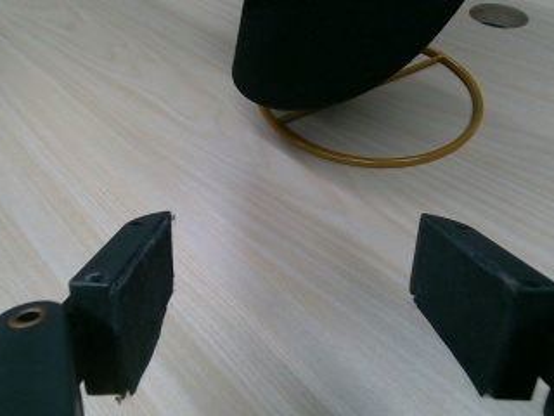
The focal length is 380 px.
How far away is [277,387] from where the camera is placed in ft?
0.507

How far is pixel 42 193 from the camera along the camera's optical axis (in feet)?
0.715

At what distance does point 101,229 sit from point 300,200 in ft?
0.368

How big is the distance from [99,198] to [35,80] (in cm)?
15.4

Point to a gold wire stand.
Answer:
(411, 130)

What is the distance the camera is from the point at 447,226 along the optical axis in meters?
0.094

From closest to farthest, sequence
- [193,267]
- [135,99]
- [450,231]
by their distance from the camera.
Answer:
[450,231], [193,267], [135,99]

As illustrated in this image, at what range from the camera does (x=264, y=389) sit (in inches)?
6.05

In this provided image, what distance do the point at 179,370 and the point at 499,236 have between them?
6.74 inches

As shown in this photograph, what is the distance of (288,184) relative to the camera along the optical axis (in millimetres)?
223

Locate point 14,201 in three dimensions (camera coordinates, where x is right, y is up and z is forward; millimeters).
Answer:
(-156, 4, 214)

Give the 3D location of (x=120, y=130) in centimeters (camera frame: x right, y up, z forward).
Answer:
(-10.8, 5.3, 25.3)

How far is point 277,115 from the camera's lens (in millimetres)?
261

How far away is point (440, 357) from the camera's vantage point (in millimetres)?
163

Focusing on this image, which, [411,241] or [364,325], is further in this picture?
[411,241]

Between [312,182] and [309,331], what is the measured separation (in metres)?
0.089

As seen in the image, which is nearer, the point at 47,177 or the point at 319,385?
the point at 319,385

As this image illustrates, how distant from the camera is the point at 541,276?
72mm
